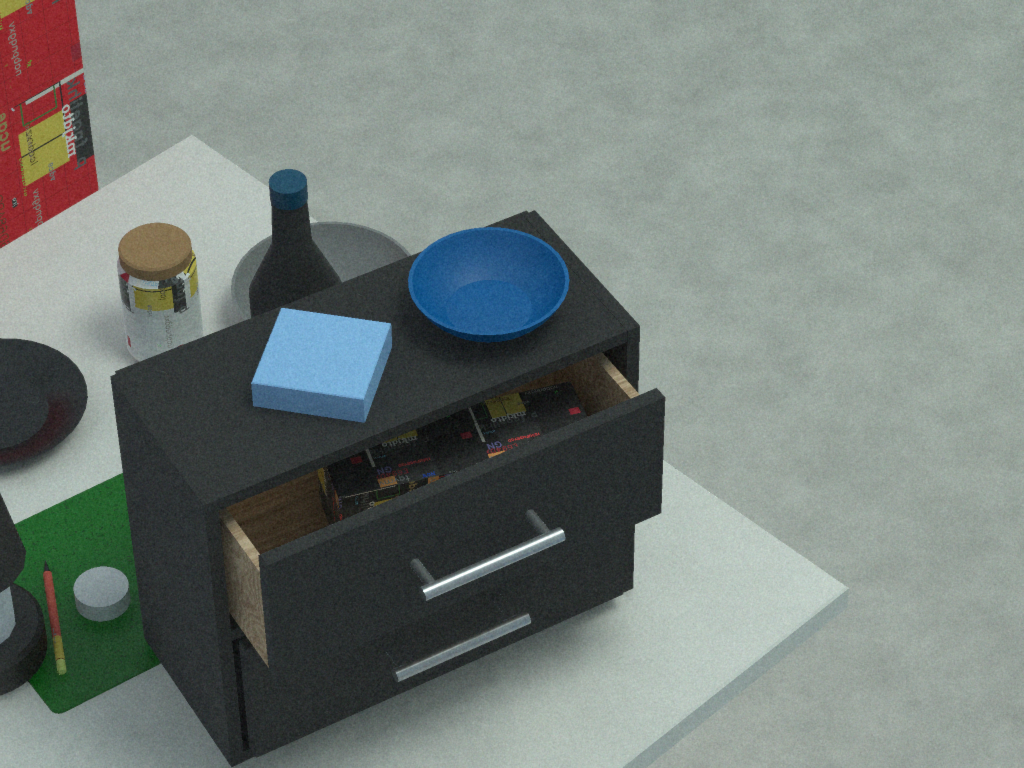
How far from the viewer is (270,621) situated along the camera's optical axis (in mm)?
2320

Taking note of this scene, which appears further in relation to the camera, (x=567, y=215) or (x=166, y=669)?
(x=567, y=215)

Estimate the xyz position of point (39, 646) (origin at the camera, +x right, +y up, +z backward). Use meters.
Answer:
(-0.373, -0.207, -2.562)

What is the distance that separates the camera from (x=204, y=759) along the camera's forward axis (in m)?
2.512

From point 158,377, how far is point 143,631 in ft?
0.962

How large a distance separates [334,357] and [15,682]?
40.5cm

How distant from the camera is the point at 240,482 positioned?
2.318m

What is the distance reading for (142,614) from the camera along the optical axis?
101.43 inches

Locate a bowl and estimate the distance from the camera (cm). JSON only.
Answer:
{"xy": [488, 283], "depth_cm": 246.3}

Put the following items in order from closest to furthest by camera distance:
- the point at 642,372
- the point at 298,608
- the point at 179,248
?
1. the point at 298,608
2. the point at 179,248
3. the point at 642,372

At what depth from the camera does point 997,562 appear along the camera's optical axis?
3.763m

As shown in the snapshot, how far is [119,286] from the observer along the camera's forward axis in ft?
9.163

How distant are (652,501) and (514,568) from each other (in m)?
0.122

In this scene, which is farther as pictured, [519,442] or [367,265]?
[367,265]

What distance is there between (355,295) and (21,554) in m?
0.323

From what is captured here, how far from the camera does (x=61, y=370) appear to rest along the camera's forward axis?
2.808 meters

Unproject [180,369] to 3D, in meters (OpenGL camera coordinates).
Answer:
(-0.246, 0.011, -2.403)

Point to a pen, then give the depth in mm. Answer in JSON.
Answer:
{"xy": [54, 620], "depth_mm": 2605}

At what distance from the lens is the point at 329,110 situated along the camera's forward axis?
437.1 centimetres
